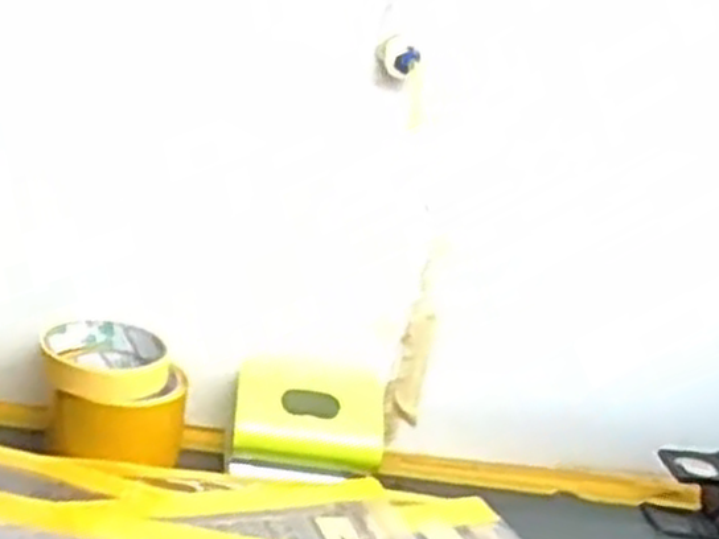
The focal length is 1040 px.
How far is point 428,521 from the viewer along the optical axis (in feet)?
2.16

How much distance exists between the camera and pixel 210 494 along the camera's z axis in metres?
0.64

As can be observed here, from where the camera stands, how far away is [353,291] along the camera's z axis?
0.77 m

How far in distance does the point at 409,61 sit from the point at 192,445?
348mm

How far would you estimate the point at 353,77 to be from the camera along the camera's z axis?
0.90 meters

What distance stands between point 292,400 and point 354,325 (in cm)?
9.4

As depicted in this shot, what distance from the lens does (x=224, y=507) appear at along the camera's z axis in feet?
2.07

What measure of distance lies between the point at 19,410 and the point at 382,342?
0.859ft

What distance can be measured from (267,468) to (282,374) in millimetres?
66

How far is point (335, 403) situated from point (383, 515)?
8.5cm

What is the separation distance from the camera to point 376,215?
29.53 inches

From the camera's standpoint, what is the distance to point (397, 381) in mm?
757

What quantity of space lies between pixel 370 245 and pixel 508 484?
0.659 feet

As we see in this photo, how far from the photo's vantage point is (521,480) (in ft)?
2.53

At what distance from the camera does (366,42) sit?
888 mm

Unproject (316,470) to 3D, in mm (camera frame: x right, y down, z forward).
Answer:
(-30, 134, 688)

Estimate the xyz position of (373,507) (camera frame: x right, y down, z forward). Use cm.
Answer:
(0.7, 14.9, 65.1)

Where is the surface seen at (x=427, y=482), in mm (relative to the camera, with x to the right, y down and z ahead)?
(48, 156, 767)
